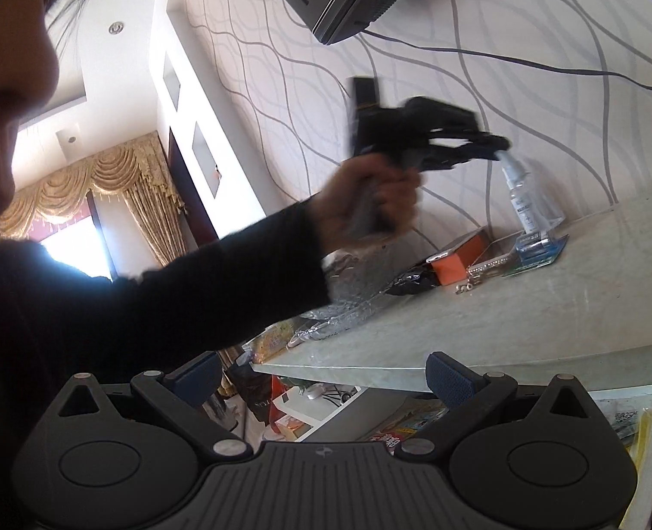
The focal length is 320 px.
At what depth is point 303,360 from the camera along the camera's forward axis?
603 millimetres

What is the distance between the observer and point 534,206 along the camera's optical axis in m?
0.429

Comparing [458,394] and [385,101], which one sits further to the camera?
[385,101]

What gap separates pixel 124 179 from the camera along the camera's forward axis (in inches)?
95.33

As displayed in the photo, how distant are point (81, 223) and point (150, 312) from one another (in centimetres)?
292.3

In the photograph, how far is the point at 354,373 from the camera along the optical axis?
1.331 ft

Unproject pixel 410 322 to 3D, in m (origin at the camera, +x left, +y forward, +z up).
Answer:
(-0.125, 0.459, -0.083)

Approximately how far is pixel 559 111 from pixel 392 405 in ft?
1.747

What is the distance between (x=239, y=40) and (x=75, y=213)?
2.352 m

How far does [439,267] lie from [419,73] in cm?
37.9

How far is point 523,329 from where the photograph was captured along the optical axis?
23.1cm

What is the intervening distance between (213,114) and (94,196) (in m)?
2.138

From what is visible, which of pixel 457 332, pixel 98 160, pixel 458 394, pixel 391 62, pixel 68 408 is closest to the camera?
pixel 68 408

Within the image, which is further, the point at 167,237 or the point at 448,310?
the point at 167,237

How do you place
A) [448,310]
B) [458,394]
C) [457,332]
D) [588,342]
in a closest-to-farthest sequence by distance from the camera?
[458,394] < [588,342] < [457,332] < [448,310]

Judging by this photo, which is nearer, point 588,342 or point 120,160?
point 588,342

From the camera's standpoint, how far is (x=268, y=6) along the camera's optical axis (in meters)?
0.751

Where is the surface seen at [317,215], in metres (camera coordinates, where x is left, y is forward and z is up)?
(0.009, 0.327, 0.050)

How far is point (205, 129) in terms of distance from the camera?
1289mm

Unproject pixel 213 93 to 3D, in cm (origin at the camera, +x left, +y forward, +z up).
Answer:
(46.9, 115.7, 72.3)

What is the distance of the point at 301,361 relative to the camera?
605 mm

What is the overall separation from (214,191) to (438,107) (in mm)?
1411

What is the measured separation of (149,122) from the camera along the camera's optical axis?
240.4 centimetres
